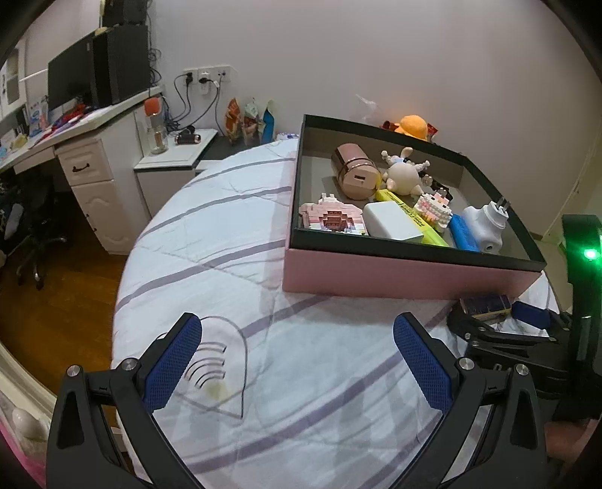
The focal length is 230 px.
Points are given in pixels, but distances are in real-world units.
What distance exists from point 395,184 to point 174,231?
0.795 feet

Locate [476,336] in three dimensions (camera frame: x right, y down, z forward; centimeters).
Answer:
(12.3, 6.1, 11.3)

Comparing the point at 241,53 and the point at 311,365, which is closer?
the point at 311,365

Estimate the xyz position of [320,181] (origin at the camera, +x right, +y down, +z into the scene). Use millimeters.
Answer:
(29, -77, 263)

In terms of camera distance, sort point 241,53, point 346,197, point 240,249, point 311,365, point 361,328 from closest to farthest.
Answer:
point 311,365
point 361,328
point 240,249
point 346,197
point 241,53

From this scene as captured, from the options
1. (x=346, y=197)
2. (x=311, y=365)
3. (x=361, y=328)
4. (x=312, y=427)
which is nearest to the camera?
(x=312, y=427)

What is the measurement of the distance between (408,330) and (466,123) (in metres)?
1.50

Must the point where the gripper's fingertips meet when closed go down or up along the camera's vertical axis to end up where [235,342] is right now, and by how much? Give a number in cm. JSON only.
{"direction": "down", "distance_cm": 2.5}

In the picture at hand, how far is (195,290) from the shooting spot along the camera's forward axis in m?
0.15

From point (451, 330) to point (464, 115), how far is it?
1.41m

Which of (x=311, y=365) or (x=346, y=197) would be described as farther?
(x=346, y=197)

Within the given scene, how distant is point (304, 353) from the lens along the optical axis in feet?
0.44

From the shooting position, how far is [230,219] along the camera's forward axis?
0.21 m

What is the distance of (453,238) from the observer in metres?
0.22

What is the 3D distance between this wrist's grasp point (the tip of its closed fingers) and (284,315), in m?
0.03

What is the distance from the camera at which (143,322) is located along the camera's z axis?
0.428 feet

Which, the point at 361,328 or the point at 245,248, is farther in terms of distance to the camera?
the point at 245,248

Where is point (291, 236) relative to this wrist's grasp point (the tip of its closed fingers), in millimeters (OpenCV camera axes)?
(-2, -41, 1)

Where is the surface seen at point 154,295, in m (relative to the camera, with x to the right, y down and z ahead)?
(-0.103, 0.036, 0.146)

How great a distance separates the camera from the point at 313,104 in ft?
3.21

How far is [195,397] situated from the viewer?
105mm

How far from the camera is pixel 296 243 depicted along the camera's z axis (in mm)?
134

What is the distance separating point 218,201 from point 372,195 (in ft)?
0.56

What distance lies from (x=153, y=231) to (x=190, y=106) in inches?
43.75

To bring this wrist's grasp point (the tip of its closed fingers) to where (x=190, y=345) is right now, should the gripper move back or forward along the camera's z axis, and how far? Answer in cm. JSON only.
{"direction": "back", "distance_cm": 3.7}

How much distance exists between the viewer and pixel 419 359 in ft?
0.25

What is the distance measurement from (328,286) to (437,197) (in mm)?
185
